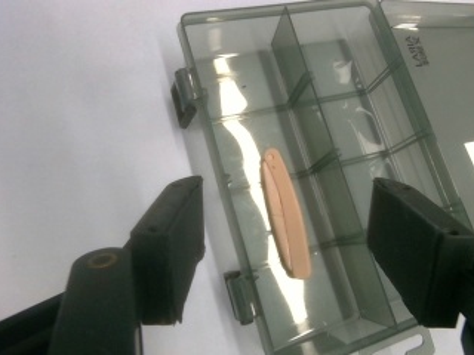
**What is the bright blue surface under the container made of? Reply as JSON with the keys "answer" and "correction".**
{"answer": null, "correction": "The surface under the container is whitish, not bright blue, and its material isn't clear."}

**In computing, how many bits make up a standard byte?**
Eight

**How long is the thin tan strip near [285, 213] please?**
Maybe 8.0 cm.

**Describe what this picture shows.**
A see-through grey-green compartment box with a slim tan object in it sits open on a pale surface, with dark gripper fingers on either side.

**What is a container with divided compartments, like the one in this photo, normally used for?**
Sorting and storing small items

